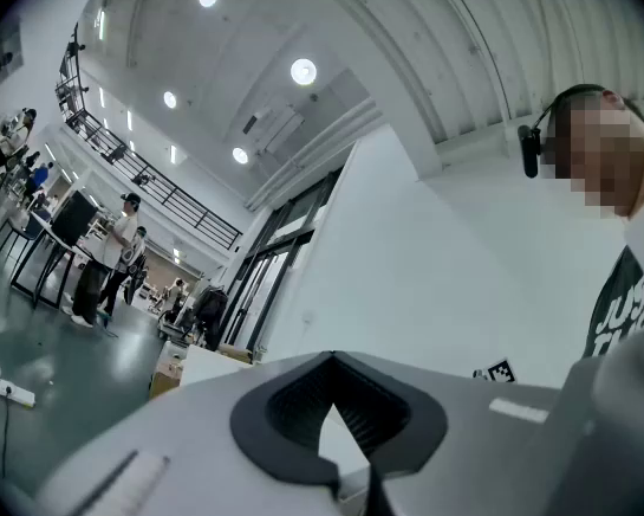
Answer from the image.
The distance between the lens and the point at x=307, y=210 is 4.1 meters.
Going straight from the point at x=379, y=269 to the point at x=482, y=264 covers 0.6 meters.
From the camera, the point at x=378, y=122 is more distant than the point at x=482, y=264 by 2.2 meters.
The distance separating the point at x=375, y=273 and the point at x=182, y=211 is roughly 6.4 meters.
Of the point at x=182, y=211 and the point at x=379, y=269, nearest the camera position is the point at x=379, y=269.
